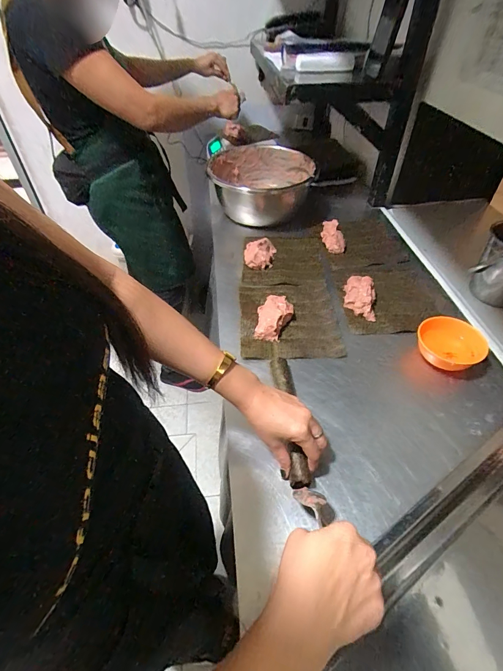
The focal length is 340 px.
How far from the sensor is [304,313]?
2.302 ft

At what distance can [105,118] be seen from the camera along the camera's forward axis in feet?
3.063

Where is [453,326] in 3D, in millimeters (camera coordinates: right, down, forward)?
(354, -16, 599)

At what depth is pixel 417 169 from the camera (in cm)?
93.5

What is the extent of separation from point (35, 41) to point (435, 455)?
122.0 cm

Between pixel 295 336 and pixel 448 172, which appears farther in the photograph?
pixel 448 172

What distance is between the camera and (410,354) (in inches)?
24.30

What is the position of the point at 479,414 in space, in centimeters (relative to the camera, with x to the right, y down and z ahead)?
(35.5, 12.2, 53.0)

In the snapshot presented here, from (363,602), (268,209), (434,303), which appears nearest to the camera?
(363,602)

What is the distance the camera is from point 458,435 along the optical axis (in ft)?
1.667

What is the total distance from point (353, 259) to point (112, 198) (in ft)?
2.506

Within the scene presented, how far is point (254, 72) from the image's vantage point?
143.2 centimetres

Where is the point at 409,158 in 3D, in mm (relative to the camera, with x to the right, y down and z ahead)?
(425, -475, 916)

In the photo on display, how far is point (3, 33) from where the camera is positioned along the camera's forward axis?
818 mm

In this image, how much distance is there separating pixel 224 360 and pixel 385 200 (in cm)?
86.2

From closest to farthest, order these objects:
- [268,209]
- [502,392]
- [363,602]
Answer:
[363,602]
[502,392]
[268,209]

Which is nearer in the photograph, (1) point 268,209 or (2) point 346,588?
(2) point 346,588

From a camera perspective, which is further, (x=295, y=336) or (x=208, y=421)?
(x=208, y=421)

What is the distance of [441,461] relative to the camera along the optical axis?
1.573ft

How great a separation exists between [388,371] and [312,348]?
0.447 feet

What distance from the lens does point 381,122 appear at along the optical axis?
0.870m

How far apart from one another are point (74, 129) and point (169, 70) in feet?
1.424

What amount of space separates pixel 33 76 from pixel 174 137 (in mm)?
705
